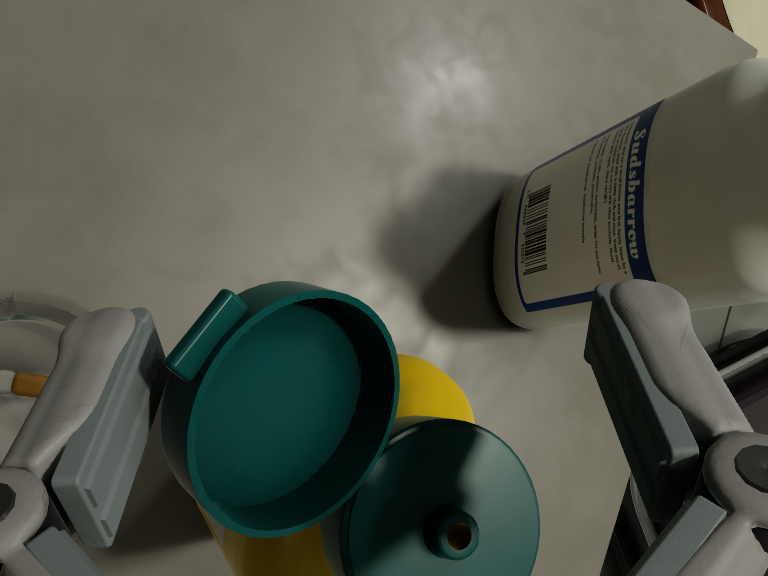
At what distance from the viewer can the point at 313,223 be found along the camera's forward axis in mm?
337

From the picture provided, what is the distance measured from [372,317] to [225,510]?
39 millimetres

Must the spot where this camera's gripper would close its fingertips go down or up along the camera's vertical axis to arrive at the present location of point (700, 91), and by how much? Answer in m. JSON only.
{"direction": "up", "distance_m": 0.072}

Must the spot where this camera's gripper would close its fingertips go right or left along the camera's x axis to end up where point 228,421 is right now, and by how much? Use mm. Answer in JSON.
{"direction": "left", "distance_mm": 24}

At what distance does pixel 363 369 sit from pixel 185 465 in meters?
0.040

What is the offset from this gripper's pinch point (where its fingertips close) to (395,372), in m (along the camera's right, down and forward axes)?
(0.004, 0.008, 0.008)

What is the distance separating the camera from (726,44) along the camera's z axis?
1.422 ft

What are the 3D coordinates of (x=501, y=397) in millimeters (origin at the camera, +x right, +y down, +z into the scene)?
(58, 54, 357)

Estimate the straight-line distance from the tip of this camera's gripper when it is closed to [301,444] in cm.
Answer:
2.7

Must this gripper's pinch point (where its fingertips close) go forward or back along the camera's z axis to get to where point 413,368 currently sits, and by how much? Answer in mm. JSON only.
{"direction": "forward", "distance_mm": 63}

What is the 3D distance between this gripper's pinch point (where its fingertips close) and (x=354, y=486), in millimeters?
29

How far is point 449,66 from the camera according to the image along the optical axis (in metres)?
0.370

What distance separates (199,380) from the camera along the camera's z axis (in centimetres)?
10.3

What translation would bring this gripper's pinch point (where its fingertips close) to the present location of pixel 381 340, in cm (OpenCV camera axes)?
(0.1, 0.3, 0.6)

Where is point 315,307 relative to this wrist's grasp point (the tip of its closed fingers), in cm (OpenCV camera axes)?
(-1.0, -0.3, 0.5)

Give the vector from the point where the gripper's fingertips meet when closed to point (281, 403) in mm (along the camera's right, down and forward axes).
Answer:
(-16, 13, 4)

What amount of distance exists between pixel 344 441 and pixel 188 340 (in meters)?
0.044

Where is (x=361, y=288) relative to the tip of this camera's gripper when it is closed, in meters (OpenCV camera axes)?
(-0.009, -0.006, 0.220)

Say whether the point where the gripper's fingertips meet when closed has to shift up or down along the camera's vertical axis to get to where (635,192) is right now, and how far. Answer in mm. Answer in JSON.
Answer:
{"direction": "up", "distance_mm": 41}

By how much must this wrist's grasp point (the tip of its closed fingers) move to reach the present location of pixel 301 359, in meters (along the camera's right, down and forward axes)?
(-0.013, 0.006, 0.005)
